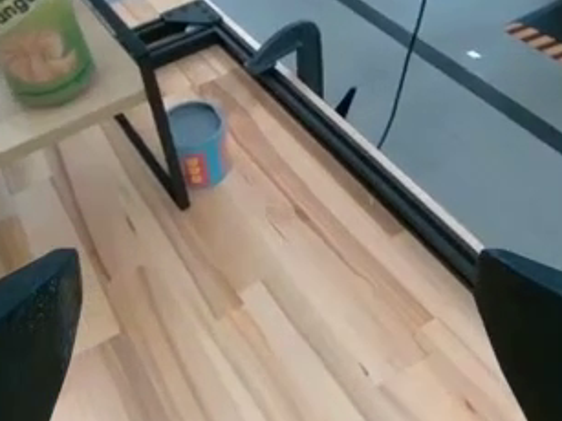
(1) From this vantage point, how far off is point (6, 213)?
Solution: 56.5 cm
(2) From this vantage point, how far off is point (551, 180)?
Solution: 173.1 cm
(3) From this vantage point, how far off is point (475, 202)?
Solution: 168.8 cm
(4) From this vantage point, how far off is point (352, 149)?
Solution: 58.2 cm
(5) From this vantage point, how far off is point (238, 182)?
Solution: 57.8 cm
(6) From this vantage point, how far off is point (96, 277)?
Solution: 51.2 cm
